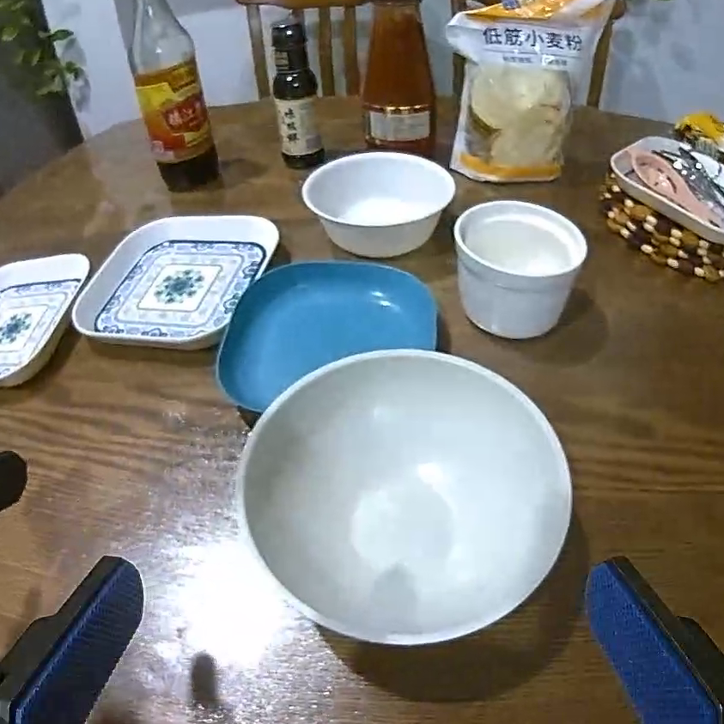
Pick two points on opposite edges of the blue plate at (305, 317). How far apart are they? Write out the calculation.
Physical size: about 14.3 cm
Edges: (217, 359), (423, 283)
Apparent size = sqrt((423 - 217)^2 + (359 - 283)^2) = 220 px
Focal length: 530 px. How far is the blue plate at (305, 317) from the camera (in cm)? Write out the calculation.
Depth = focal length * physical size / apparent size = 530 * 14.3 / 220 = 34.5 cm
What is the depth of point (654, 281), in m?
0.38
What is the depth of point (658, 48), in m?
1.08
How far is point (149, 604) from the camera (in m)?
0.24
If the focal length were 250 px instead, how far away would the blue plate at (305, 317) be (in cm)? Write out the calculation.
Depth = focal length * physical size / apparent size = 250 * 14.3 / 220 = 16.2 cm
